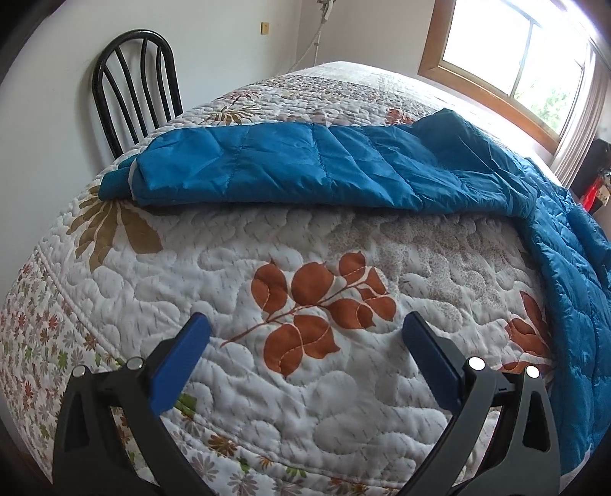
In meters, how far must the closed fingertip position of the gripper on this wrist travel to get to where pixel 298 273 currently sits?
0.03

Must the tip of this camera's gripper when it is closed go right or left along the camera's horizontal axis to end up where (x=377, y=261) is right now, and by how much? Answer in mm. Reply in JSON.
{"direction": "right", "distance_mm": 48}

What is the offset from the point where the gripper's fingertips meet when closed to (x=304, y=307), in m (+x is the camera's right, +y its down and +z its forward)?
(-0.001, -0.002, 0.001)

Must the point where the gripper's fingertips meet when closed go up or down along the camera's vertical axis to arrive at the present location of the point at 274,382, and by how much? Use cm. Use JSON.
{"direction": "down", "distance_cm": 3.2}

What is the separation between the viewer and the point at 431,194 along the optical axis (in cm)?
16.1

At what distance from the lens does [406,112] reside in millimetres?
374

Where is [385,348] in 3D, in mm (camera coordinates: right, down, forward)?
(44, 55, 118)

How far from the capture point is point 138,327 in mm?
113

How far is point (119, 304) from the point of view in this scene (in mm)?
119

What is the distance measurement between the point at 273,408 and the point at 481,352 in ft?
0.44

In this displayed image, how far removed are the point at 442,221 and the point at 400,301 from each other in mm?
99

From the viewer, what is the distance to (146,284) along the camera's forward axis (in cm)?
13.1

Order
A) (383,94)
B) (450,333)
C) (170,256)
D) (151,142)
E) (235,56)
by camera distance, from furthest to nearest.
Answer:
(235,56) > (383,94) > (151,142) > (170,256) > (450,333)

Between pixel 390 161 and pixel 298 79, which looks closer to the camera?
pixel 390 161

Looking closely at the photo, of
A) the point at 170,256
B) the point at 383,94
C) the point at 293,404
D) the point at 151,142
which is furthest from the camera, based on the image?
the point at 383,94

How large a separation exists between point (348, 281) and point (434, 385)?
0.270ft

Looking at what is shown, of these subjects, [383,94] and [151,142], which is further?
[383,94]

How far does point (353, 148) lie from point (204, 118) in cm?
24.4

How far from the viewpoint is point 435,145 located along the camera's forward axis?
22.5cm

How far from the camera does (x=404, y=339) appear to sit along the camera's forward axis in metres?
0.12

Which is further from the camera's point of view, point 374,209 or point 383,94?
point 383,94

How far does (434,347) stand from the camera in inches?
3.23

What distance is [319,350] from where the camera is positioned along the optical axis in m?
0.12

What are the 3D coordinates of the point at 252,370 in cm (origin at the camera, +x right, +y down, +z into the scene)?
(-2.8, 6.2, 10.8)

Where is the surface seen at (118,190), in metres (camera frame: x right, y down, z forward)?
(-0.180, -0.058, 0.166)

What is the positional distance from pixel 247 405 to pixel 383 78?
38.07 inches

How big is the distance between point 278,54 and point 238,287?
1775 millimetres
